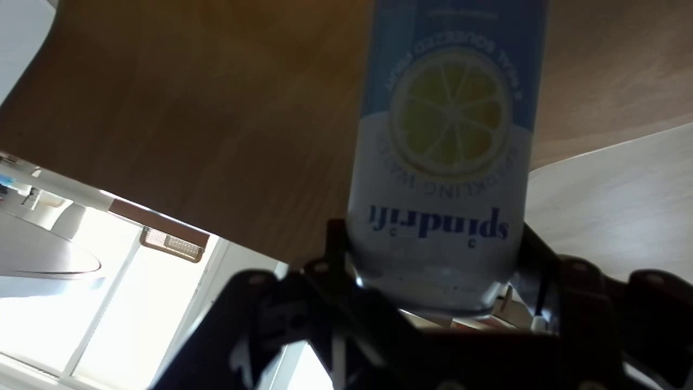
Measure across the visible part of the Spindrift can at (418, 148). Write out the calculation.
Actual span ~ 5.6 cm
Opposite edges: (357, 141), (528, 161)
Span in pixels = sqrt((528 - 357)**2 + (161 - 141)**2) = 172 px
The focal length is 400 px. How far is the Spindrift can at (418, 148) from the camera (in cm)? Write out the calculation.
Depth = focal length * actual span / span in pixels = 400 * 5.6 / 172 = 13.0 cm
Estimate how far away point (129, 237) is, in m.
4.485
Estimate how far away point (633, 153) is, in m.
1.302
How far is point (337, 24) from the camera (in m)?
0.239
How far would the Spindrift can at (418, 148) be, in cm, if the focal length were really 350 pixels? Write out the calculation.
Depth = focal length * actual span / span in pixels = 350 * 5.6 / 172 = 11.4 cm
